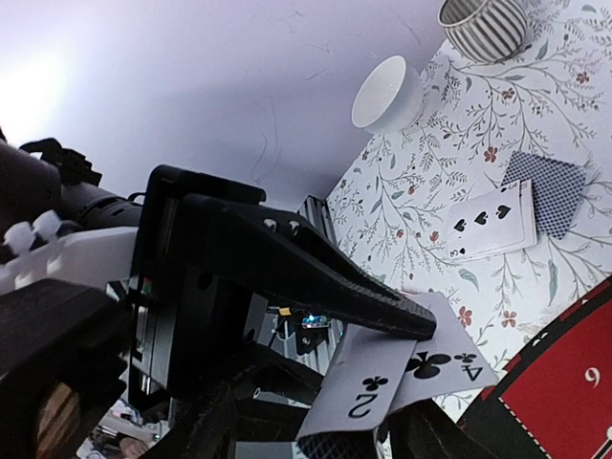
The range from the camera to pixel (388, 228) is 15.8 inches.
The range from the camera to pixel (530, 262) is 8.5 inches.
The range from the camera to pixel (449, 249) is 11.8 inches.
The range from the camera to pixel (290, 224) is 5.0 inches.
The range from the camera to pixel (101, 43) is 16.5 inches.
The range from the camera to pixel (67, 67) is 17.0 inches.
